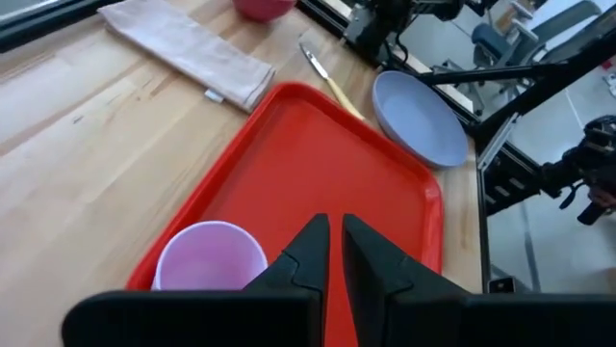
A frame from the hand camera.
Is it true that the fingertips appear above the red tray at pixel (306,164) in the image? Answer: no
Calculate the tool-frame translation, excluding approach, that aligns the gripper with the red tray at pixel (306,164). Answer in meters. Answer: left 0.017 m; down 0.089 m
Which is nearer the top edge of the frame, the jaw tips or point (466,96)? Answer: point (466,96)
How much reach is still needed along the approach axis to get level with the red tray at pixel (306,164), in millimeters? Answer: 354 mm
